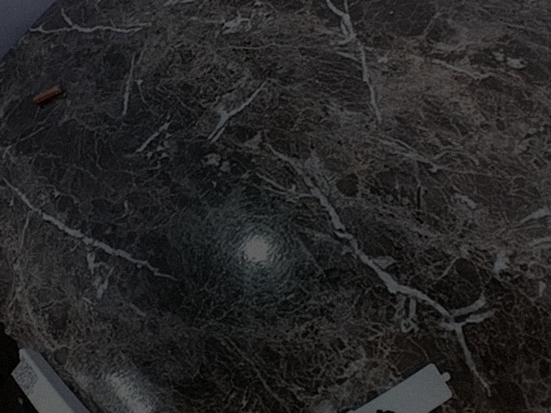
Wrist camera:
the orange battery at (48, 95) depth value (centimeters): 44.6
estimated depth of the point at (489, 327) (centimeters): 22.6
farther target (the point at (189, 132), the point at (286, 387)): point at (189, 132)
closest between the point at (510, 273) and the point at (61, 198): point at (510, 273)
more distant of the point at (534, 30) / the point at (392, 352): point at (534, 30)
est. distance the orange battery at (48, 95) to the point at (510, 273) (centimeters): 49.4
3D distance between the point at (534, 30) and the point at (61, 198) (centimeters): 45.3
